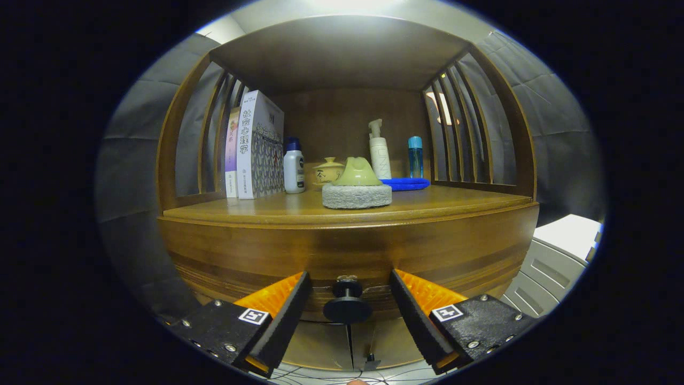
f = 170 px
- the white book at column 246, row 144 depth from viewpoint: 25.5 centimeters.
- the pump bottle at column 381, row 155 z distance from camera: 39.0 centimeters.
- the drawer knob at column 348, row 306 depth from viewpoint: 10.1 centimeters.
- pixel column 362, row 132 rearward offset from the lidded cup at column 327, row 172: 10.8 centimeters.
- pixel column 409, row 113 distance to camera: 45.3 centimeters.
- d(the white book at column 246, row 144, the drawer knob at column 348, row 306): 30.4 centimeters.
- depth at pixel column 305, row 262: 14.2 centimeters.
